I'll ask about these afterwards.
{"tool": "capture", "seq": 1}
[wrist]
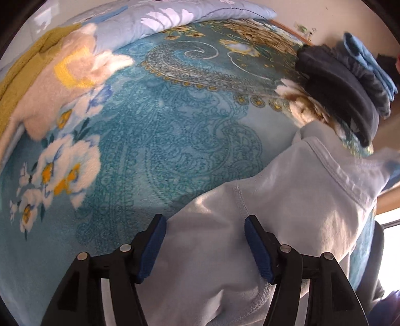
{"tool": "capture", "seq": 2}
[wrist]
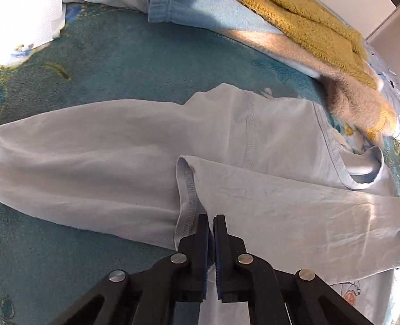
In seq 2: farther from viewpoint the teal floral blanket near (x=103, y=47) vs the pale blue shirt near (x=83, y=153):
The teal floral blanket
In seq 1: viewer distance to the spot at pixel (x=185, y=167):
13.6cm
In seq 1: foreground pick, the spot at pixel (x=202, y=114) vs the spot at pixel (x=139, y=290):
The spot at pixel (x=139, y=290)
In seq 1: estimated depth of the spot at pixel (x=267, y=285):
8.2cm
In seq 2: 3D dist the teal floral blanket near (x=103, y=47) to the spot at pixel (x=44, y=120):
10.4cm
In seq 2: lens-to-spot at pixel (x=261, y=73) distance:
22.3cm
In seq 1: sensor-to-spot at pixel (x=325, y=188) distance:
11.7cm
